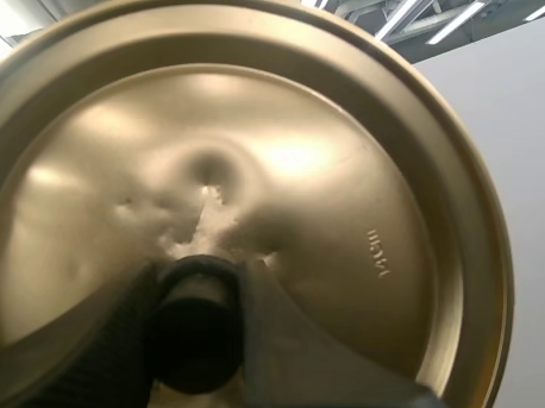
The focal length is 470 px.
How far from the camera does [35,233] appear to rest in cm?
13.9

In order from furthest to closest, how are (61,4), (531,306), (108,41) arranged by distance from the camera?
(61,4), (531,306), (108,41)

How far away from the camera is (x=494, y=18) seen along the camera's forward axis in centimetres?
514.9

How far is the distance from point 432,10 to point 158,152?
546.1 centimetres

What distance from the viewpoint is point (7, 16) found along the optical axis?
2240mm

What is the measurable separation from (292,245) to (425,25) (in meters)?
5.334

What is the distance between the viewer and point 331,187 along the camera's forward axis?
0.479 ft

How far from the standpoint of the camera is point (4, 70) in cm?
12.9

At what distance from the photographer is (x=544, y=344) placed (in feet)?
1.869

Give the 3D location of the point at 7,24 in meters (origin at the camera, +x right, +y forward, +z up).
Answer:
(-1.395, 2.309, 0.946)

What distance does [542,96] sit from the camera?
1.914ft

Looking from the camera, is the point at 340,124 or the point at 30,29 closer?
the point at 340,124

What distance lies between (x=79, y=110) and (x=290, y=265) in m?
0.082

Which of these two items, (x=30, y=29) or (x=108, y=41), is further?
(x=30, y=29)

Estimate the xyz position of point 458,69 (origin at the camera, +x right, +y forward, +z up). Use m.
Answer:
(0.229, 0.569, 0.166)

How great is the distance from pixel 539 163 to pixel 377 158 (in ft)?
1.720

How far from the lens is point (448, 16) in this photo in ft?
15.951

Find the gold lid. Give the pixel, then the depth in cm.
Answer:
(315, 188), 14.5 cm
